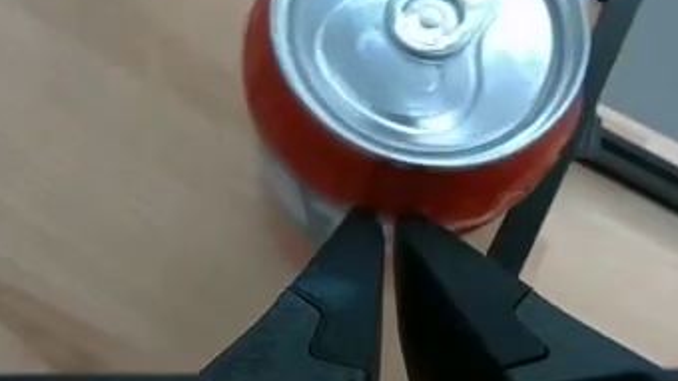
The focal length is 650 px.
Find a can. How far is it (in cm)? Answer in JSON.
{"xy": [415, 50], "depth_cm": 10.5}
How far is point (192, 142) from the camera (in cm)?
22.5
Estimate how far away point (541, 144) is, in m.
0.11
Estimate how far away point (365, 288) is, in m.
0.07
